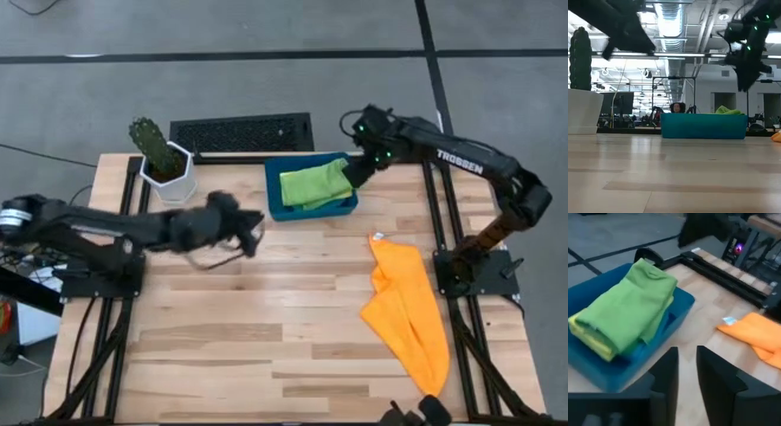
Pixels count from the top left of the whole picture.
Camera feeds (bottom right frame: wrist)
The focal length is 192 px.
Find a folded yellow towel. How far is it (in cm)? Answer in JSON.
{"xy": [589, 338], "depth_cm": 30.6}
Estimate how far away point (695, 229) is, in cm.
33.9
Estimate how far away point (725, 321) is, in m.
0.464
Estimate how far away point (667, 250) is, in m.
2.633
